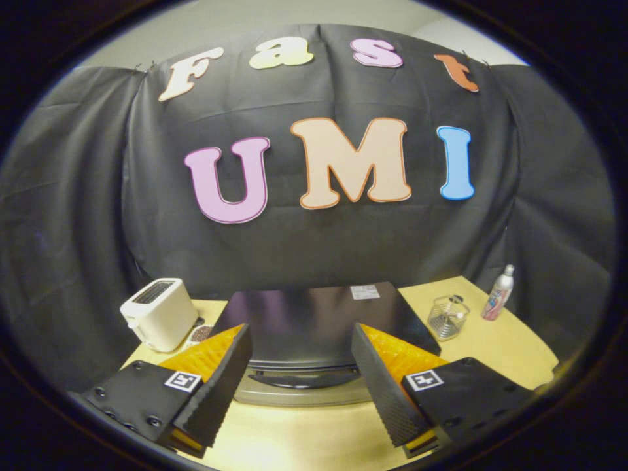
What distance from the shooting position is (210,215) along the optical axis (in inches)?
26.76

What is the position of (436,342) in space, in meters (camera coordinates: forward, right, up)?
(0.222, 0.169, -0.165)

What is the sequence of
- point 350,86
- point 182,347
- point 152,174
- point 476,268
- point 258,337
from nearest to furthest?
point 258,337, point 182,347, point 350,86, point 152,174, point 476,268

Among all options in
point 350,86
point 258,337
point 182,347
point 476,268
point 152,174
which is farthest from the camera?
point 476,268

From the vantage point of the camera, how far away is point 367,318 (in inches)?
11.88

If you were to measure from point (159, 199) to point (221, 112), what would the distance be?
1.428 ft

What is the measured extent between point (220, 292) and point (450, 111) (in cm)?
120.8

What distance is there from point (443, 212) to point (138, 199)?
1.20m

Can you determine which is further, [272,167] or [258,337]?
[272,167]

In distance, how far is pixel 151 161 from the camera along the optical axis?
0.62m

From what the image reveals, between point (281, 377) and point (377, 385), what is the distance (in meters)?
0.19

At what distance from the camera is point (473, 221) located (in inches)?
26.19

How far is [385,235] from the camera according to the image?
68.9cm

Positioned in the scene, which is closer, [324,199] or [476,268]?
[324,199]

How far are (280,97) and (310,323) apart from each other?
2.386 ft

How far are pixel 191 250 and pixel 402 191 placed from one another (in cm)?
78.6

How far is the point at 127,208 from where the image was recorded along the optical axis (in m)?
0.67

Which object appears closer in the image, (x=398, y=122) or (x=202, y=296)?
(x=398, y=122)

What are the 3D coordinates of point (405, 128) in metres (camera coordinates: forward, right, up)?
(0.574, 0.302, 0.405)

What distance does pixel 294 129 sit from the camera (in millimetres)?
575

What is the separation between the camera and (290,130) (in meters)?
0.59

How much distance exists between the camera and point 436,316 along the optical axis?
1.547 feet

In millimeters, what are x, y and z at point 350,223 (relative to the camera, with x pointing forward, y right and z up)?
(676, 116, 45)
